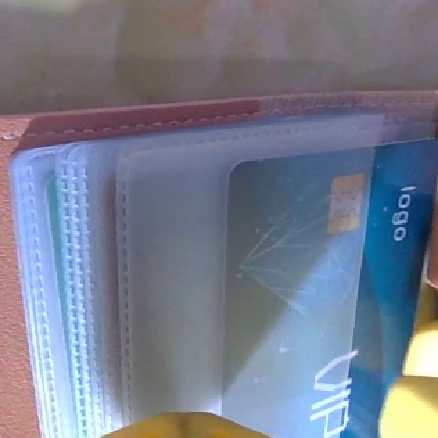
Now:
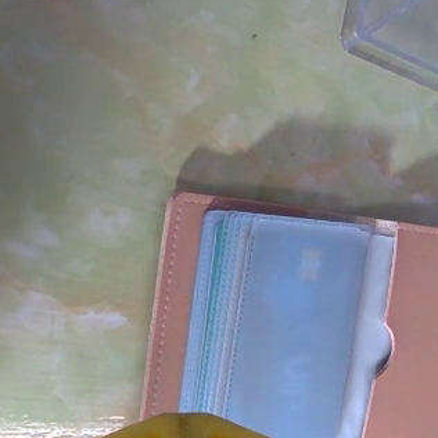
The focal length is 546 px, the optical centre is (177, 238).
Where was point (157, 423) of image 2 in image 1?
on the gripper
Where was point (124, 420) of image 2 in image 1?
out of view
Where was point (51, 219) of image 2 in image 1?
out of view
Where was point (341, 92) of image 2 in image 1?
out of view
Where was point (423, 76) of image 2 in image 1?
out of view
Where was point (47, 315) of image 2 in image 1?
out of view
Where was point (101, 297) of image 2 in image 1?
out of view
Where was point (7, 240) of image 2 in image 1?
out of view
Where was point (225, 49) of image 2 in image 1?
out of view
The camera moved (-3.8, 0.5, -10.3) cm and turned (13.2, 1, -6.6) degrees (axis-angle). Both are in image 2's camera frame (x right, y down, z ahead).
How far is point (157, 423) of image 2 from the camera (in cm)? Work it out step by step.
Match in image 1: it moves with the camera, so can't triangulate
Estimated depth ≈ 8.5 cm
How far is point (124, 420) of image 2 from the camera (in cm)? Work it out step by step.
Match in image 1: out of view, so can't triangulate
Estimated depth ≈ 18.3 cm
